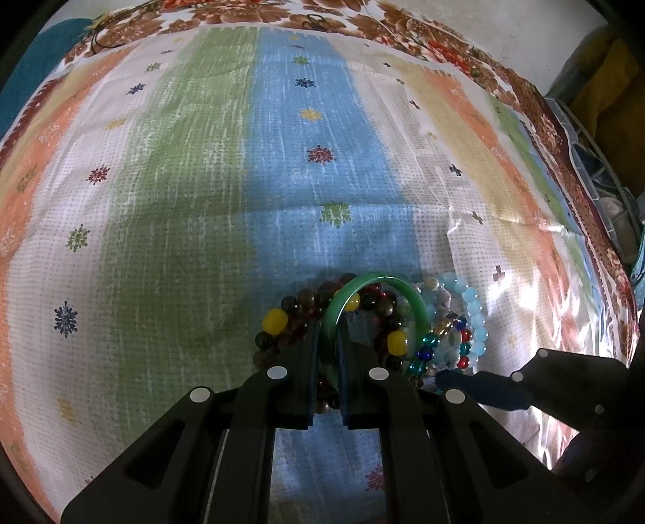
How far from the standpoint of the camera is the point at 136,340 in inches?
4.02

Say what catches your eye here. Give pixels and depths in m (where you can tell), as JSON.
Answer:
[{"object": "striped cloth", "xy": [202, 181], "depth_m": 0.146}, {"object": "green bangle", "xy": [407, 294]}]

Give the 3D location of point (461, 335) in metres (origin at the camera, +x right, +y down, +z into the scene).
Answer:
(0.088, 0.045, 0.142)

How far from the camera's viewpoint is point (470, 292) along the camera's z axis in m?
0.165

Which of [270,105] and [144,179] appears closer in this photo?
[144,179]

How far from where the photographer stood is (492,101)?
0.409 metres

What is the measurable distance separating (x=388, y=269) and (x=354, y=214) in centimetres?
4.3

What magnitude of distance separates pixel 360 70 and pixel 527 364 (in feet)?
1.187

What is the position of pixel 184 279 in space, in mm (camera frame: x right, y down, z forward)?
(-80, 7, 124)

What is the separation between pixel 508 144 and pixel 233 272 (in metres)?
0.516

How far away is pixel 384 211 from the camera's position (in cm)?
17.0

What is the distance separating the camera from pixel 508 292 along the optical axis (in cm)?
18.1

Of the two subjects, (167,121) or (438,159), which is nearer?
(167,121)

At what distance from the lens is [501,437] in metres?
0.043

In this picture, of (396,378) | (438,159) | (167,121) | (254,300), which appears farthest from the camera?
(438,159)

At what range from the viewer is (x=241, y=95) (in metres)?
0.183

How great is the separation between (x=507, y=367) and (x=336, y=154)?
226 mm

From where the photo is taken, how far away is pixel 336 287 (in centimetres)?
13.7
